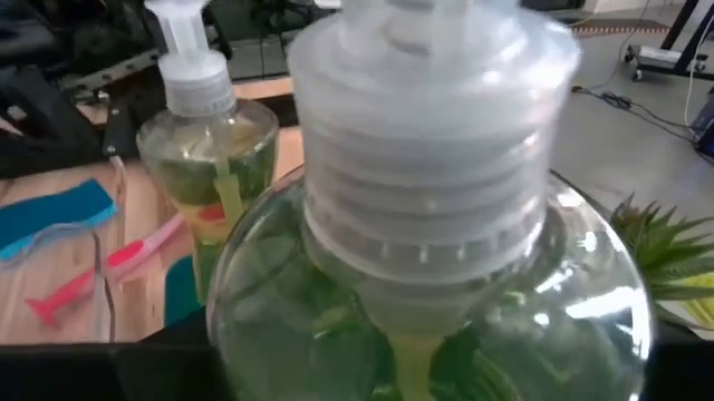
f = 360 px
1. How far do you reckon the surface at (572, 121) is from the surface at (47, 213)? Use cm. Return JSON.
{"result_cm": 280.5}
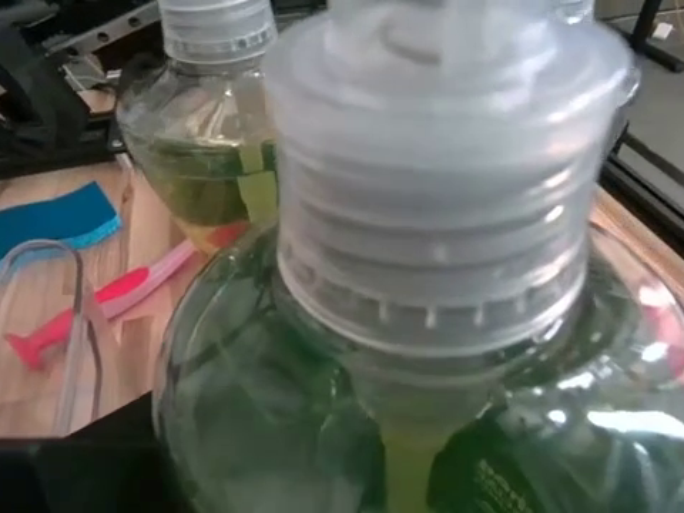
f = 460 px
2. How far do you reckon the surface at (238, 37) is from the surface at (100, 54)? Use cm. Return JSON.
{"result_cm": 22.8}
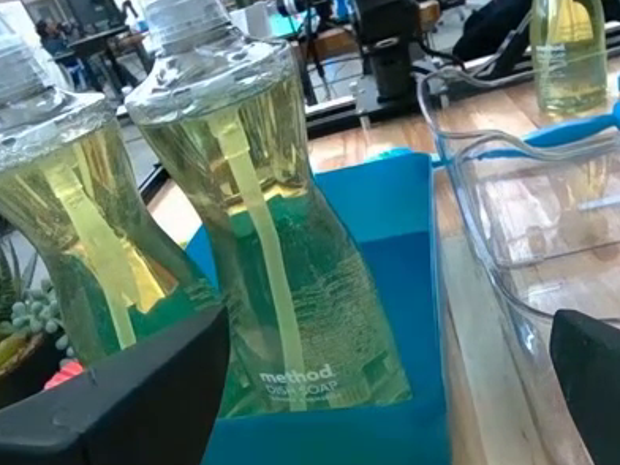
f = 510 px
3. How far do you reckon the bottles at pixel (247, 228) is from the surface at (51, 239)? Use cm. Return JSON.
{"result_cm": 8.6}
